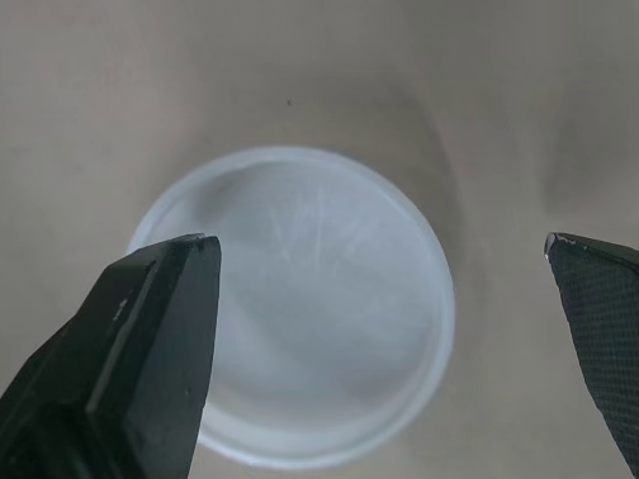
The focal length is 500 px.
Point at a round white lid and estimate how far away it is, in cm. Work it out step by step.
Position in the image: (298, 314)
Endpoints: (248, 150), (361, 455)
Span in the image = sqrt((361 - 248)^2 + (455 - 150)^2) = 325 px
Physical span: about 7.1 cm
Depth = focal length * physical span / span in the image = 500 * 7.1 / 325 = 10.9 cm
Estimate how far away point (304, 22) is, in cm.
10.6
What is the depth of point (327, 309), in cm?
10.9
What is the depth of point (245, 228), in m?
0.11
